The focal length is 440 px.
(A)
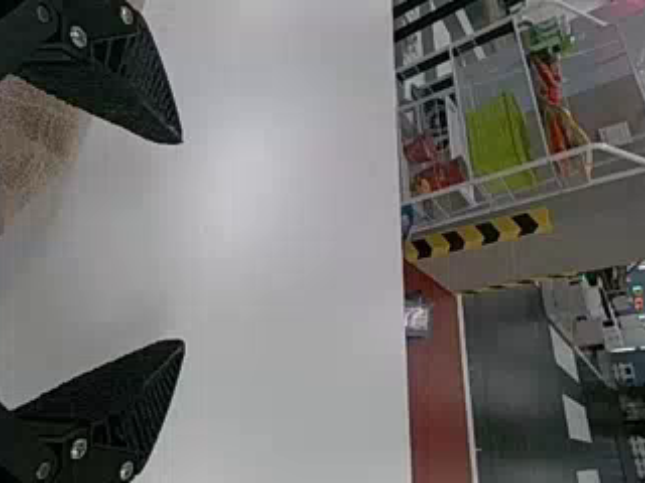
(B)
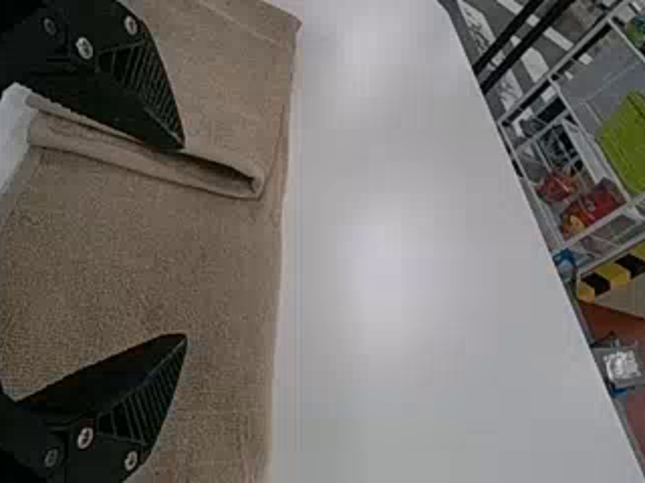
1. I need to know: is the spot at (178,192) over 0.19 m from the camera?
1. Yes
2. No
1
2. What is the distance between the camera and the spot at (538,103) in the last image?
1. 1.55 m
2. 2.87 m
2
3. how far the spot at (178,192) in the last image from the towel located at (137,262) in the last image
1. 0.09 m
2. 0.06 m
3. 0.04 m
2
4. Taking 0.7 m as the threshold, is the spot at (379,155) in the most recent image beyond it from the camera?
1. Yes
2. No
2
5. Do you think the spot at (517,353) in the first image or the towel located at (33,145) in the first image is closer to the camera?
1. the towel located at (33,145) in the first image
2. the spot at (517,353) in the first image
1
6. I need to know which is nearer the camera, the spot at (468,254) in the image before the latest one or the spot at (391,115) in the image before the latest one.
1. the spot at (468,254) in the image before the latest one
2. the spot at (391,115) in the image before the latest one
2
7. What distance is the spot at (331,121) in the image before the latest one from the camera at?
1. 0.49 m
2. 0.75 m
1
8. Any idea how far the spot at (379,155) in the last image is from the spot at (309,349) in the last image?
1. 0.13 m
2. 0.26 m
2
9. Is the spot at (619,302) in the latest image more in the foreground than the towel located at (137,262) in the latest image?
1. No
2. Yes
1
